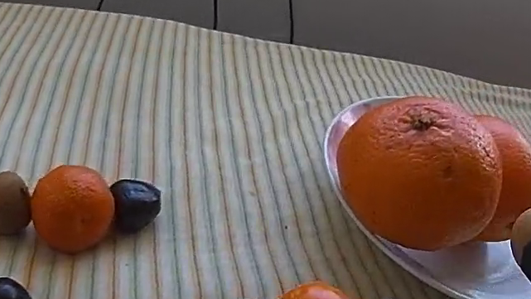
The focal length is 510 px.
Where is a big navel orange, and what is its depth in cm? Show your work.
Location: (418, 163)
Endpoints: (338, 173), (500, 173)
Size in pixels = 500 - 338 = 162 px
Real size ≈ 6.9 cm
Distance = focal length × real size / size in pixels = 510 × 6.9 / 162 = 21.7 cm
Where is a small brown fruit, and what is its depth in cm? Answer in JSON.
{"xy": [4, 200], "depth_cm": 18.7}
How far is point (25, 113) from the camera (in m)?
0.257
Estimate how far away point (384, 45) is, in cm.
62.0
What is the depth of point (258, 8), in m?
0.546
